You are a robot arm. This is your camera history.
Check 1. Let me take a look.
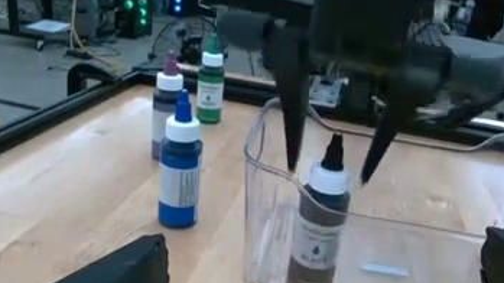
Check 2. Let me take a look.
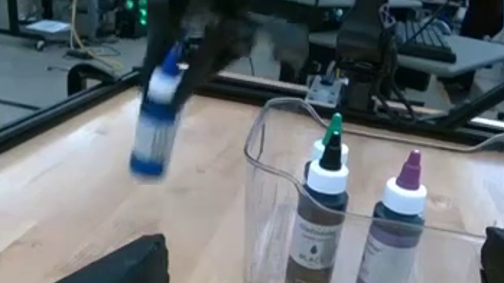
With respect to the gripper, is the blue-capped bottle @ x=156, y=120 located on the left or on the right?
Left
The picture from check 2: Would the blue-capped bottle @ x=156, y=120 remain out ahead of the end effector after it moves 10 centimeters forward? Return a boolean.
True
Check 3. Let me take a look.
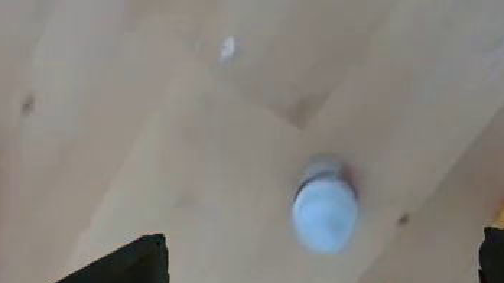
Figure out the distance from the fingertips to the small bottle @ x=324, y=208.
~1.6 centimeters
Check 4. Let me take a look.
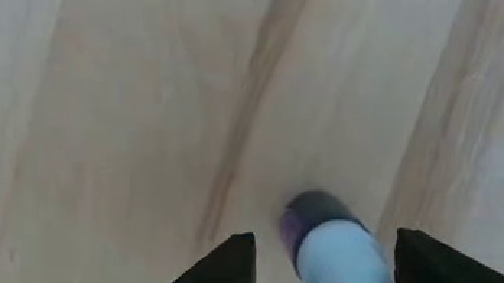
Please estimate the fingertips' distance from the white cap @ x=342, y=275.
~1.7 centimeters
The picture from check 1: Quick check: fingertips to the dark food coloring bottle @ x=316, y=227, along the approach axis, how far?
~18.6 centimeters
